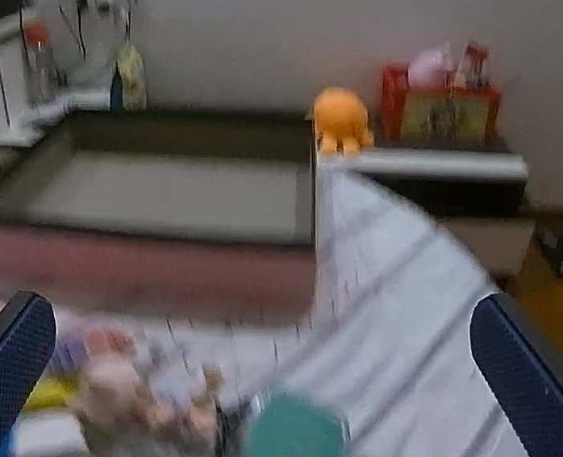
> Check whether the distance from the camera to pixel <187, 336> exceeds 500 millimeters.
no
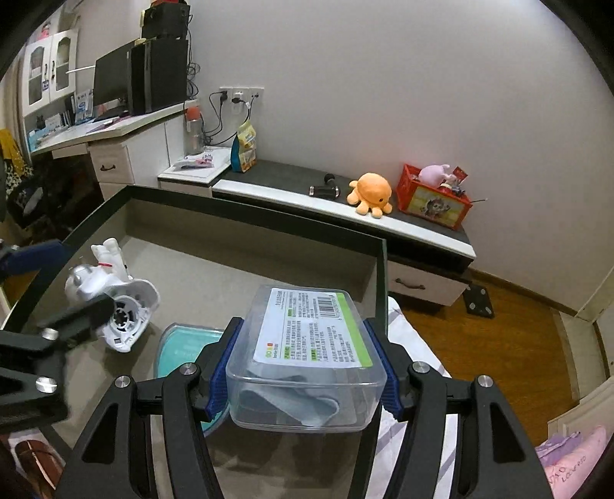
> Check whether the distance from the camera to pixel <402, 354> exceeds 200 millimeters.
no
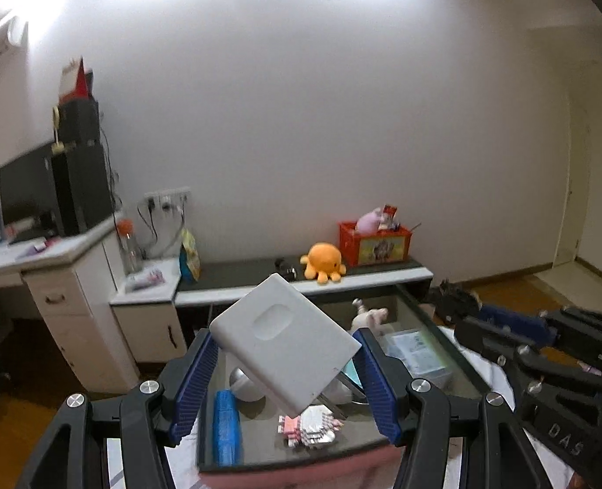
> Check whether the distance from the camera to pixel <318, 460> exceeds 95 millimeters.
yes
